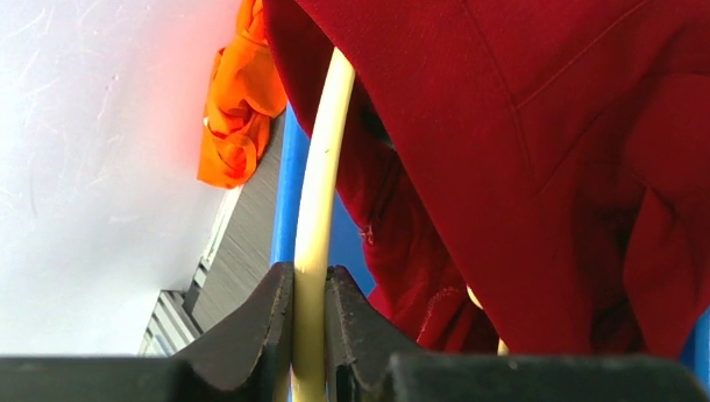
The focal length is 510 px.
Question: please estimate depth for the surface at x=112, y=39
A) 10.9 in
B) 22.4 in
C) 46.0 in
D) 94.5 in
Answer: B

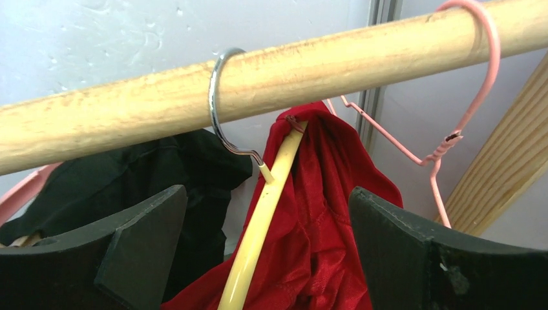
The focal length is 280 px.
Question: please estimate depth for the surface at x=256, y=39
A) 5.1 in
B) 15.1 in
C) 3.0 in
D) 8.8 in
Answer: B

